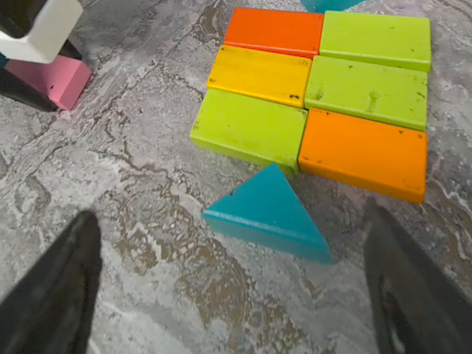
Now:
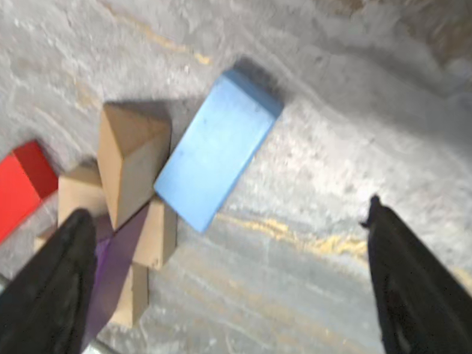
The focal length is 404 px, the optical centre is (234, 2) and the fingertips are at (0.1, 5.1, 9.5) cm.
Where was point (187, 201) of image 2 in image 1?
out of view
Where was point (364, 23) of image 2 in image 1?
[153, 281]
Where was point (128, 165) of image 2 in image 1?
out of view
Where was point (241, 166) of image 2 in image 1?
out of view
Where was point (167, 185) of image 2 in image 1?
out of view
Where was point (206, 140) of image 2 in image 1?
out of view
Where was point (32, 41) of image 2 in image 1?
out of view
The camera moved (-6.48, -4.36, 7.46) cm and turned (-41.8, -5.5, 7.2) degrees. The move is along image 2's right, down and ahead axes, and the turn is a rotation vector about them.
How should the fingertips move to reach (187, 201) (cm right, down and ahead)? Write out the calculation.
Same point in image 1: out of view, so can't triangulate
Depth by eye ~ 17.6 cm
Right of the camera ~ -2.0 cm
Down from the camera ~ 8.1 cm
From the fingertips = (right, down, depth) - fingertips = (-2.0, 8.1, 17.6) - (0.1, 5.1, 9.5) = (-2.1, 3.0, 8.1) cm
Is that point where the fingertips would close? no
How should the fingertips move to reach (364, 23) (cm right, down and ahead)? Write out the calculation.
Same point in image 1: (153, 281)
Lens distortion: small
Corrected for the turn = (153, 281) rotated by (41.8, 5.5, -7.2) degrees = (217, -45)
Disparity in x = 217 - 364 = -147 px
Pixels from centre = 217 - 234 = -17 px
Depth = (focal length * move right - pixels from centre * move ahead) / disparity = (404 * (-6.48) - (-17) * 7.46) / (-147) = (-2617.92 - (-126.82)) / (-147) = -2491.1 / (-147) = 16.9 cm
Right of the camera = (x - centre x) * depth / focal length = (364 - 234) * 16.9 / 404 = 5.4 cm
Down from the camera = (y - centre y) * depth / focal length = (23 - 2) * 16.9 / 404 = 0.9 cm
From the fingertips = (right, down, depth) - fingertips = (5.4, 0.9, 16.9) - (0.1, 5.1, 9.5) = (5.3, -4.2, 7.4) cm
Is that point where the fingertips would close? no
